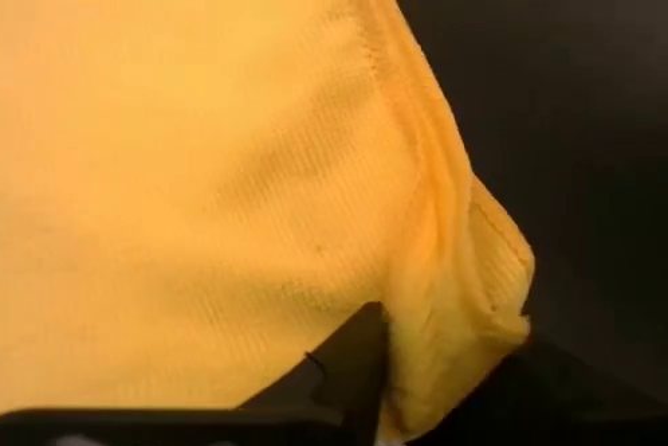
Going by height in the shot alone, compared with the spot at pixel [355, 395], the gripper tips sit higher.
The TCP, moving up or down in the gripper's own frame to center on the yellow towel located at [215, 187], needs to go 27 millimetres up.
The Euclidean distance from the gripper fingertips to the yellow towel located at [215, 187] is 70 millimetres.
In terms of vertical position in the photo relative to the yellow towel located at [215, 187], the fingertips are further down.
